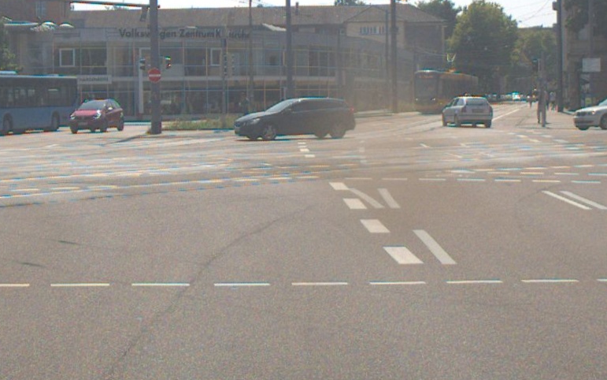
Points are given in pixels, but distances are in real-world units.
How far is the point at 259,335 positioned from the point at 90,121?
5336cm

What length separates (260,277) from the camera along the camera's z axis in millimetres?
11607

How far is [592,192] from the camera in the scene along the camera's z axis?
21.2m

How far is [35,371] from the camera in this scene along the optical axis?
7.35m

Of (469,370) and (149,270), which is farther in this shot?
(149,270)

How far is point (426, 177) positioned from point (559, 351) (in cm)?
1577

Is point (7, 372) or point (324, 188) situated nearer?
point (7, 372)

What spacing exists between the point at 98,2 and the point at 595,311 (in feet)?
157

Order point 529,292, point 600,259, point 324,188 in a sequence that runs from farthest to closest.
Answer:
point 324,188, point 600,259, point 529,292

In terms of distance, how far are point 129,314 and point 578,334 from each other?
10.5 ft

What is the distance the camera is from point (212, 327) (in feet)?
29.1

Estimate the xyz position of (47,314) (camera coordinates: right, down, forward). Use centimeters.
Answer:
(-188, 87, 934)

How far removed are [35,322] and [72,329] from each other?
0.38 metres

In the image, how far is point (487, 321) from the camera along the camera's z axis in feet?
30.8

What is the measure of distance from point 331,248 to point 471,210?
4788 mm

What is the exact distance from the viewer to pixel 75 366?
7.53 m

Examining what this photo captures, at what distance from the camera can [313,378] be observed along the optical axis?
7.17 meters

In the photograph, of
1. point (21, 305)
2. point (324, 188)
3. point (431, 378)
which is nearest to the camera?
point (431, 378)

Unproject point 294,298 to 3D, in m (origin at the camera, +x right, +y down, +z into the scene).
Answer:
(-0.08, 0.82, 10.26)

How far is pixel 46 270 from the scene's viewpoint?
11764 mm

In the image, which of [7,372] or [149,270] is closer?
[7,372]

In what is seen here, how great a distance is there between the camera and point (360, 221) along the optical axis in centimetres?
1670

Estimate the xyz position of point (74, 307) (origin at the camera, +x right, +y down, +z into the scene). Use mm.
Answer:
(-1768, 862, 9805)
